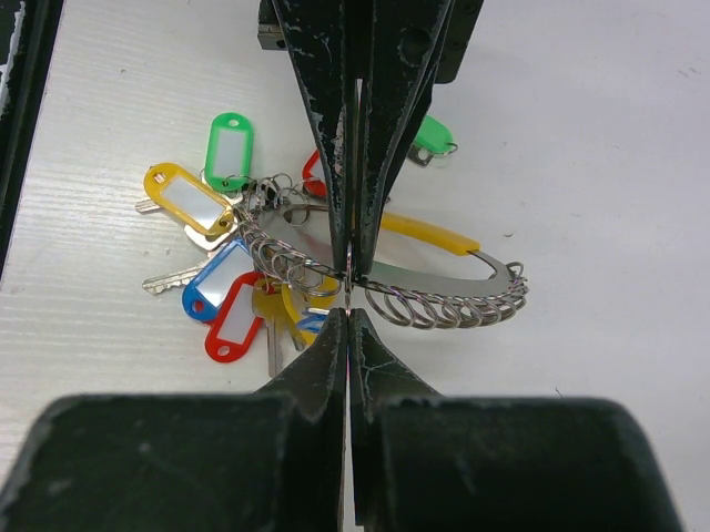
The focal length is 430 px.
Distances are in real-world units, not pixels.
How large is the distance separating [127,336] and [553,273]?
25.3 centimetres

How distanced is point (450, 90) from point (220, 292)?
0.646 ft

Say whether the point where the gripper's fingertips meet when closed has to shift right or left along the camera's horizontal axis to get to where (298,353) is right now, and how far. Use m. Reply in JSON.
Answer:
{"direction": "left", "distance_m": 0.028}

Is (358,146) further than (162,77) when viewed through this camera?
No

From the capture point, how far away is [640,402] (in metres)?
0.28

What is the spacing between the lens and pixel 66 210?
207mm

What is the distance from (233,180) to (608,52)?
30.8cm

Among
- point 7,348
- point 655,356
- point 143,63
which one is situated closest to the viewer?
point 7,348

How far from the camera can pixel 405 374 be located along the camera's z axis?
9.0cm

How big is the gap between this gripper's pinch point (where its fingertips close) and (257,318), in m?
0.08

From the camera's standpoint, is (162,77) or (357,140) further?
(162,77)

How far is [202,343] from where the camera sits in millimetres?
215

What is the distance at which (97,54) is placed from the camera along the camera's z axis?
0.735ft

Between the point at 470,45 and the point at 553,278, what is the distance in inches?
6.63

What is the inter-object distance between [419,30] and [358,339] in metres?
0.08

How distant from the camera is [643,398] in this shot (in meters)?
0.29

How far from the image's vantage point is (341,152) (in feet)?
0.43

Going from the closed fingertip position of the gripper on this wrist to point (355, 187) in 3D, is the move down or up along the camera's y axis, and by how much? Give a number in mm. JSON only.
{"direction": "up", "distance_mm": 42}

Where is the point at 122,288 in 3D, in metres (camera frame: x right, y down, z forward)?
(-0.113, 0.010, 0.209)

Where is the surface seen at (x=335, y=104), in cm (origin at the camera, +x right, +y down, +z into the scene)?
(-0.5, -4.6, 12.1)

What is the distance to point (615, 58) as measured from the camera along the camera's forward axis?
0.34 meters

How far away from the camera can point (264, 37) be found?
16.4 centimetres

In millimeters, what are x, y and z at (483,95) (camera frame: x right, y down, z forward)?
(87, -116, 292)

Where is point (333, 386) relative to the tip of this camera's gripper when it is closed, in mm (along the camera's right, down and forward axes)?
(-2, 6, -68)

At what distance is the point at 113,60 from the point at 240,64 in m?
0.07

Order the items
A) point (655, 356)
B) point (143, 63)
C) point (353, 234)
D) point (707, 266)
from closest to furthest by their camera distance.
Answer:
point (353, 234) < point (143, 63) < point (655, 356) < point (707, 266)

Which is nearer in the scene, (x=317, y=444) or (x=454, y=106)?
(x=317, y=444)
